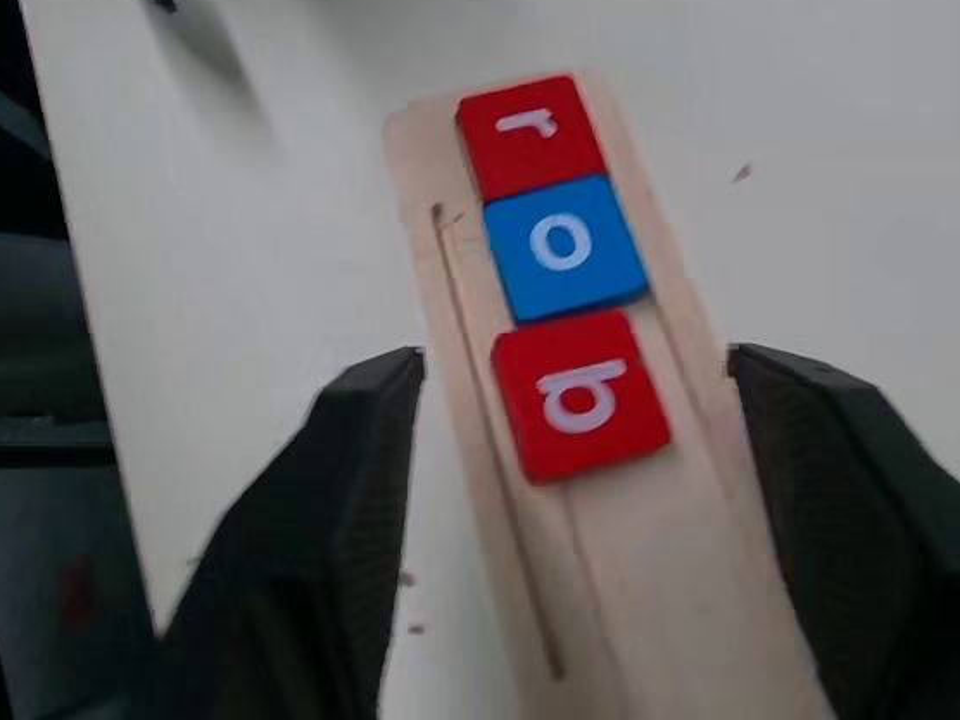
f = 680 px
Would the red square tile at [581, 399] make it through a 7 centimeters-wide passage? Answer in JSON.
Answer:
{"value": true}
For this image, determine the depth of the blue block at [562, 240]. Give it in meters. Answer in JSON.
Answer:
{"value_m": 0.16}
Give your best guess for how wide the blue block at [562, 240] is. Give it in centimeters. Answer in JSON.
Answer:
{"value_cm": 3}
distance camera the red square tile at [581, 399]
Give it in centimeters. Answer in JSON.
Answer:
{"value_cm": 15}
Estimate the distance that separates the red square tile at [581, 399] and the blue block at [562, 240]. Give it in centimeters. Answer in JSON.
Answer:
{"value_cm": 4}
